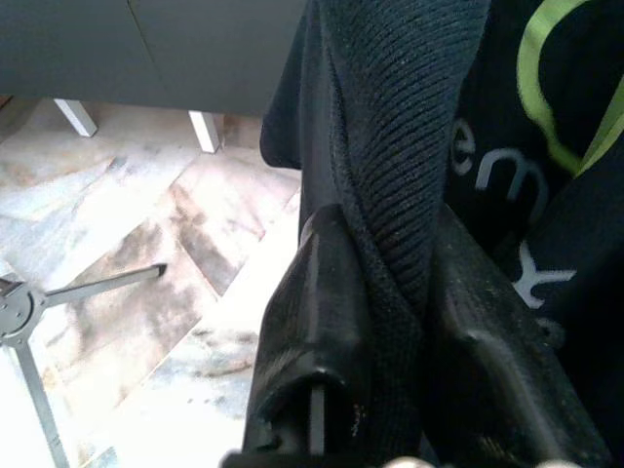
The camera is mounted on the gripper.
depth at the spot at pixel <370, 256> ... 2.5 in
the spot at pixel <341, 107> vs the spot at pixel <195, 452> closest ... The spot at pixel <341, 107>
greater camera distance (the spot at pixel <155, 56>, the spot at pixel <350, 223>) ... The spot at pixel <155, 56>
